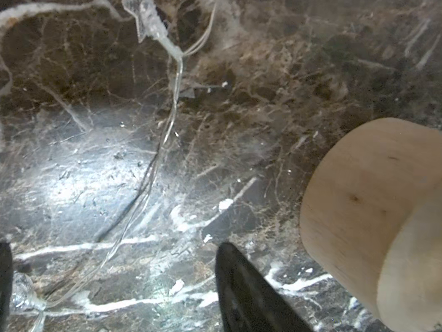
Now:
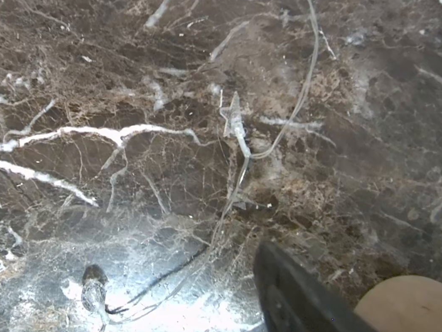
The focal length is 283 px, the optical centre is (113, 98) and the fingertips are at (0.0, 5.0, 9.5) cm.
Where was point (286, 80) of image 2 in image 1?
out of view
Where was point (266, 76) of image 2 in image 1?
out of view
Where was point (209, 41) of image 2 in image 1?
out of view
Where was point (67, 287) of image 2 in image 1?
out of view
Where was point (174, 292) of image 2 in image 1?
[115, 217]
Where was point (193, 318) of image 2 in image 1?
[142, 235]
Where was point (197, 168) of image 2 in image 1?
[122, 57]
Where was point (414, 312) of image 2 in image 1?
[380, 166]
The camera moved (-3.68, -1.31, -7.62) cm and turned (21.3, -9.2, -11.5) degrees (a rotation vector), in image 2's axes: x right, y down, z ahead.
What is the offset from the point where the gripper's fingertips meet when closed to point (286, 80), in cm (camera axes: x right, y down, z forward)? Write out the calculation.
Match in image 1: out of view, so can't triangulate
Depth by eye ≈ 21.3 cm
Right of the camera ≈ 13.0 cm
Down from the camera ≈ -1.2 cm
Offset = (right, down, depth) − fingertips = (13.0, -1.2, 21.3) − (0.0, 5.0, 9.5) = (13.0, -6.2, 11.8) cm
Between the fingers? no
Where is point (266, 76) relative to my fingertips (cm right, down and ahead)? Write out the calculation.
Match in image 1: out of view, so can't triangulate
Depth by eye ≈ 21.2 cm
Right of the camera ≈ 11.5 cm
Down from the camera ≈ -1.5 cm
Offset = (right, down, depth) − fingertips = (11.5, -1.5, 21.2) − (0.0, 5.0, 9.5) = (11.5, -6.5, 11.7) cm
Between the fingers? no
